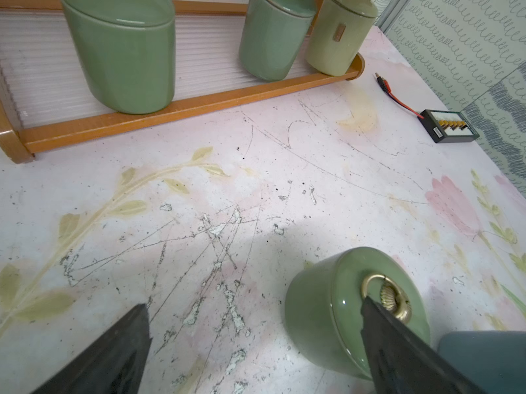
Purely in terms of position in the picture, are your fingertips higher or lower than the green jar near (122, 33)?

The fingertips are lower in the picture.

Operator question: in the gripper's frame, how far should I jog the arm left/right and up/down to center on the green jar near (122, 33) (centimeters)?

To center the green jar near (122, 33) on the tool axis, the gripper moves 9.2 cm to the left and 11.0 cm up.

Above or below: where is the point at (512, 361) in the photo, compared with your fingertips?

The point at (512, 361) appears below the fingertips in the photo.

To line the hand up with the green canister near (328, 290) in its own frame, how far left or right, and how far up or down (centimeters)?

It's 4.5 cm to the right and 2.7 cm down.

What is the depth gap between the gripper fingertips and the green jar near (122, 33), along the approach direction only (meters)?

Approx. 0.118 m.

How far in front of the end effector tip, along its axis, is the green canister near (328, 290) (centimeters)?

Roughly 3.5 cm.

